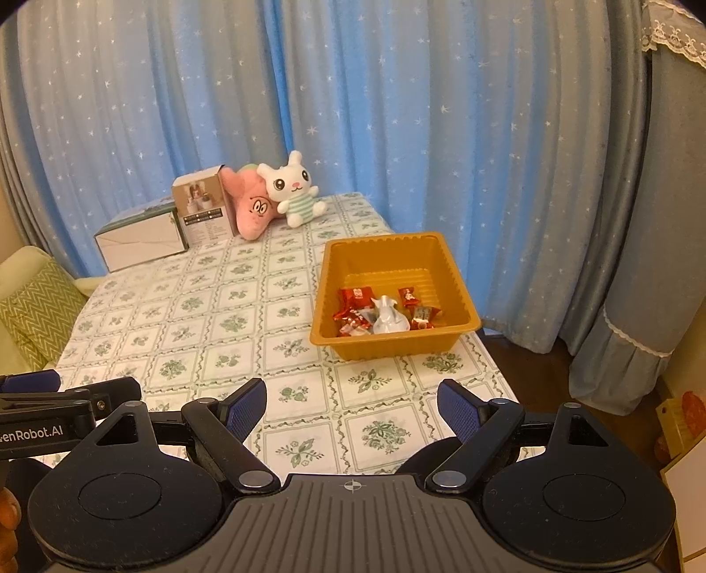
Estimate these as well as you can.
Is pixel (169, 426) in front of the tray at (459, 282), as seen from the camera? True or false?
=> True
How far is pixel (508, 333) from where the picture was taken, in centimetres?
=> 139 centimetres
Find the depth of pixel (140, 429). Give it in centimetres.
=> 7 centimetres
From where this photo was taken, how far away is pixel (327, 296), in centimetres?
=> 48 centimetres
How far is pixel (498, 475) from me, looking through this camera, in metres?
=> 0.06 metres
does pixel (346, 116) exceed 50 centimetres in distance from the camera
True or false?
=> True
